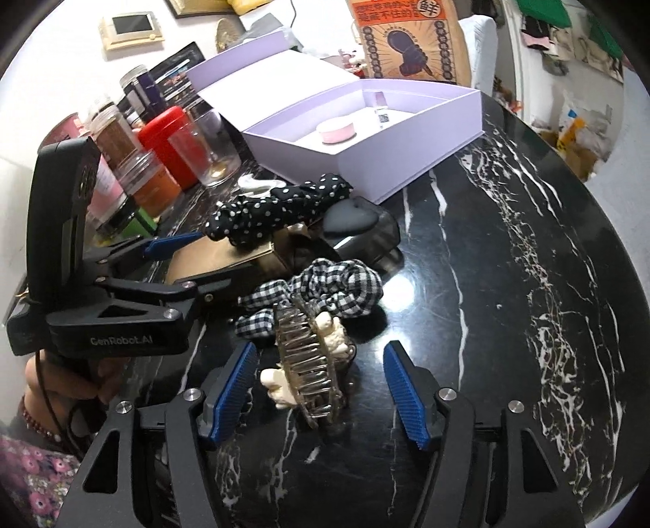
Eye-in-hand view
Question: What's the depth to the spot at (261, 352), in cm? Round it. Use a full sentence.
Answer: Along the camera's viewing axis, the spot at (261, 352) is 15 cm out.

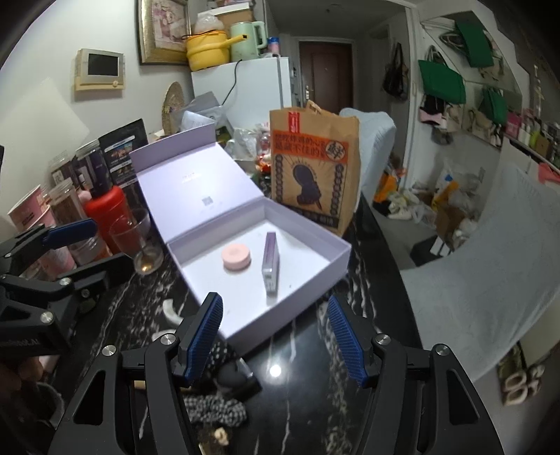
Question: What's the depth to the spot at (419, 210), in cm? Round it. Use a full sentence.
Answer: Along the camera's viewing axis, the spot at (419, 210) is 162 cm out.

